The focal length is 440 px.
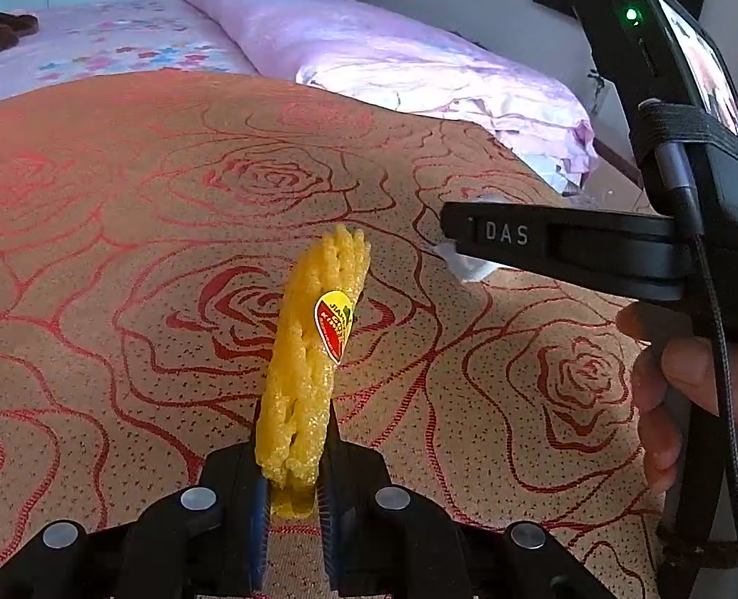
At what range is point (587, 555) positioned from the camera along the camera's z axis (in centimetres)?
12.2

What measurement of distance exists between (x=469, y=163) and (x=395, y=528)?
0.993 ft

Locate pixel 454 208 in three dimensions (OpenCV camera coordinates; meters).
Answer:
(0.029, -0.030, 0.145)

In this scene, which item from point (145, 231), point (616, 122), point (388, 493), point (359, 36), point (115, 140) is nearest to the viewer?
point (388, 493)

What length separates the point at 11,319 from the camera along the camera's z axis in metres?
0.12

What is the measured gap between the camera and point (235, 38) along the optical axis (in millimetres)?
853

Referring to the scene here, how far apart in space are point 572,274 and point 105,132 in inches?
10.68

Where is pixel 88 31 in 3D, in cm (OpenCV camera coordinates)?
(-81.6, -85.1, 96.8)

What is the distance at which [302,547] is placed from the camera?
0.338ft

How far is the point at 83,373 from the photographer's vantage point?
11.6 cm

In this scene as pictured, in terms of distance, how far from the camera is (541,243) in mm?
116

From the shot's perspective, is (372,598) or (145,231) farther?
(145,231)

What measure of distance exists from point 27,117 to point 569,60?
2.35 m

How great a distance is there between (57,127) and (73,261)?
0.16 metres

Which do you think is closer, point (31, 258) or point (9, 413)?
point (9, 413)

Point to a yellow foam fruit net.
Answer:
(311,362)

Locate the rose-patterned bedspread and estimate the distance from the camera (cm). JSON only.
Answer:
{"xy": [4, 298], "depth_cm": 12.4}

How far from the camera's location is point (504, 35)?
215.1 cm

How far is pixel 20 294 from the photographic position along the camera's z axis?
0.13 m
